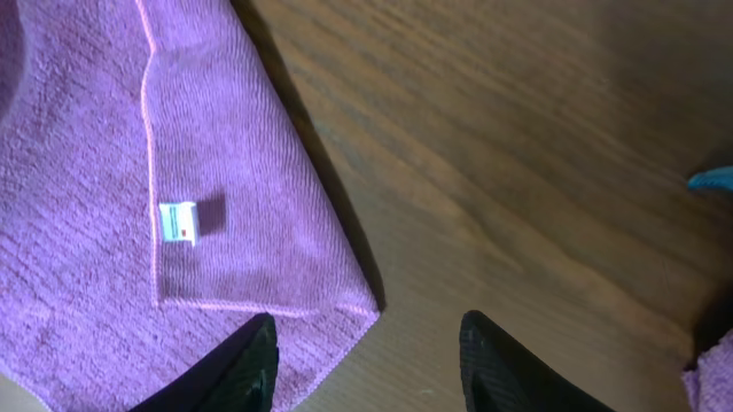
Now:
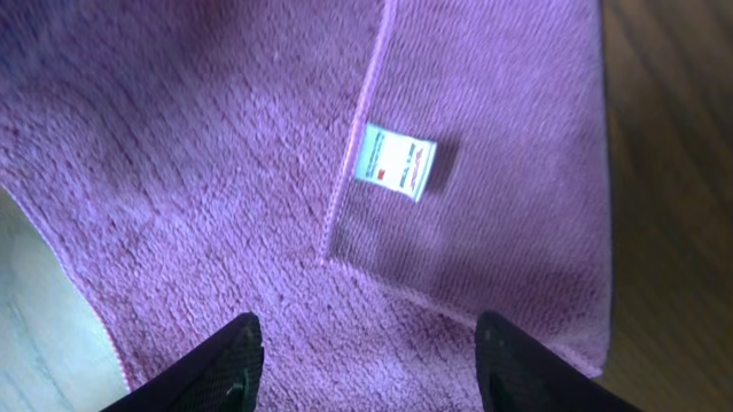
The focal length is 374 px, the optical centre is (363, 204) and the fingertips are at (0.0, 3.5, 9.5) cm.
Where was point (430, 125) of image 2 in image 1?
[203, 189]
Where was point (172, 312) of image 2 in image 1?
[88, 374]
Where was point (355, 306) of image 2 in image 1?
[205, 326]
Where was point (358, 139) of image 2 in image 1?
[156, 216]
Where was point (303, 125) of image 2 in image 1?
[126, 218]
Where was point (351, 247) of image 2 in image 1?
[180, 287]
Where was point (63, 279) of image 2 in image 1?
[5, 378]
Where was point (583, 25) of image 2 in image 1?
[256, 100]
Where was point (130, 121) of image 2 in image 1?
[16, 253]
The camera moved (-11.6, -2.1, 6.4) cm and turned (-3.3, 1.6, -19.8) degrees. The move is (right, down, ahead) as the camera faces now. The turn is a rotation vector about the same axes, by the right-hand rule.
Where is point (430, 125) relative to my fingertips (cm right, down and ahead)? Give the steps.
In image 1: (203, 189)
Lens distortion: small
Without the rotation = (203, 189) rotated by (3.3, -1.6, 19.8) degrees = (208, 111)
Disparity in x = 208 - 430 = -222 px
Pixels from centre = 208 - 363 = -155 px
Depth = (focal length × move right - pixels from centre × move ahead) / disparity = (374 × (-11.6) - (-155) × 6.4) / (-222) = (-4338.4 - (-992)) / (-222) = -3346.4 / (-222) = 15.1 cm
Right of the camera = (x - centre x) × depth / focal length = (430 - 363) × 15.1 / 374 = 2.7 cm
Down from the camera = (y - centre y) × depth / focal length = (125 - 204) × 15.1 / 374 = -3.2 cm
From the fingertips = (right, down, depth) - fingertips = (2.7, -3.2, 15.1) - (0.0, 3.5, 9.5) = (2.7, -6.7, 5.6) cm
Between the fingers? no
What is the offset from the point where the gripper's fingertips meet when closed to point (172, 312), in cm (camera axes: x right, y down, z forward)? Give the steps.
In image 1: (88, 374)
Lens distortion: small
Without the rotation = (88, 374) rotated by (3.3, -1.6, 19.8) degrees = (38, 248)
Disparity in x = 38 - 172 = -134 px
Pixels from centre = 38 - 363 = -325 px
Depth = (focal length × move right - pixels from centre × move ahead) / disparity = (374 × (-11.6) - (-325) × 6.4) / (-134) = (-4338.4 - (-2080)) / (-134) = -2258.4 / (-134) = 16.9 cm
Right of the camera = (x - centre x) × depth / focal length = (172 - 363) × 16.9 / 374 = -8.6 cm
Down from the camera = (y - centre y) × depth / focal length = (312 - 204) × 16.9 / 374 = 4.9 cm
From the fingertips = (right, down, depth) - fingertips = (-8.6, 4.9, 16.9) - (0.0, 3.5, 9.5) = (-8.6, 1.4, 7.4) cm
Between the fingers? no
